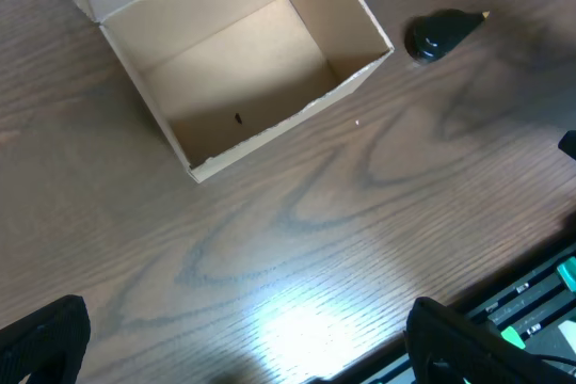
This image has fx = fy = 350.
Q1. left/right + up/down from the tool axis to the box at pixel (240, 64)
A: 0.004 metres to the left; 0.032 metres up
B: 0.004 metres to the left; 0.032 metres down
A1. A

Q2. Going 0.1 metres along the direction the fingers point: short of the box still?
A: No
B: Yes
A2. B

